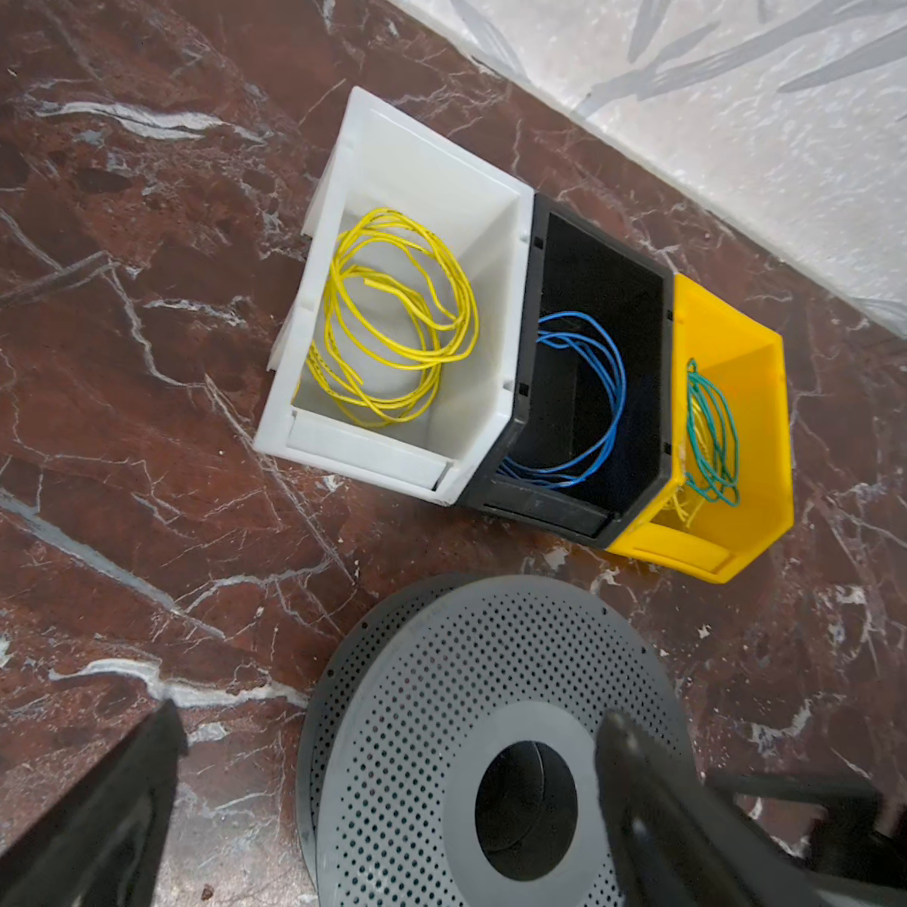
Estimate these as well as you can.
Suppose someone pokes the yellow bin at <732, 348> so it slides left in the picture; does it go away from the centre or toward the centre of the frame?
toward the centre
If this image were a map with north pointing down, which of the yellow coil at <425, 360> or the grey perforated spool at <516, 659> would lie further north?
the grey perforated spool
